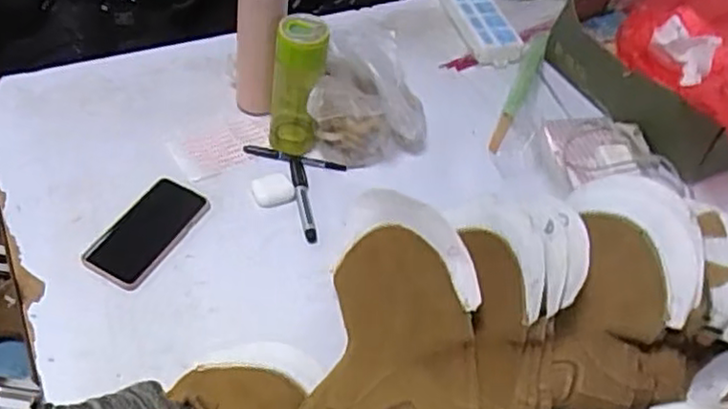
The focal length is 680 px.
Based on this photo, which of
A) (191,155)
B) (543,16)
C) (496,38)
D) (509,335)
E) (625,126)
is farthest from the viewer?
(543,16)

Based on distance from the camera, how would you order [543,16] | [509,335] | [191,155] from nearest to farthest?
[509,335] → [191,155] → [543,16]

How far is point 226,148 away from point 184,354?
34.2 centimetres

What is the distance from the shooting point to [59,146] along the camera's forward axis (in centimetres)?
93.3

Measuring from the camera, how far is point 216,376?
70.8cm

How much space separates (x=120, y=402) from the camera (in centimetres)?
51.2

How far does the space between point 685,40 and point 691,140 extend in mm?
136

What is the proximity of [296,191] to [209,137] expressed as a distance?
17.0 cm

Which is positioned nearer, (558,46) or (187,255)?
(187,255)

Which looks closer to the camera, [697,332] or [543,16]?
[697,332]

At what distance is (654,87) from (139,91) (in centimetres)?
74.0

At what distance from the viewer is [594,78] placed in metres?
1.105

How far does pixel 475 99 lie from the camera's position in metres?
1.128

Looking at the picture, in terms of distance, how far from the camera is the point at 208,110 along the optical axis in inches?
39.81

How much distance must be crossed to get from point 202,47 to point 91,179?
32.0 cm

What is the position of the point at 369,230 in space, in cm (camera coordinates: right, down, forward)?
(0.4, 2.7, 70.2)

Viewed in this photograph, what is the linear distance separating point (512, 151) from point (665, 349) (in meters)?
0.387

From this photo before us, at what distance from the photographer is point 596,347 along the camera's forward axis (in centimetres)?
70.1

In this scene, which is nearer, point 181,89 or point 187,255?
point 187,255

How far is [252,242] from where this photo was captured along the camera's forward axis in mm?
850

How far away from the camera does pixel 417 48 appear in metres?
1.194

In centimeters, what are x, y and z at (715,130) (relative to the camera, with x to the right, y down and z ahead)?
(45.7, -9.7, 97.9)

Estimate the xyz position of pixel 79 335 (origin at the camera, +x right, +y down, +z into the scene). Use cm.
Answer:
(-31.2, 14.5, 71.1)
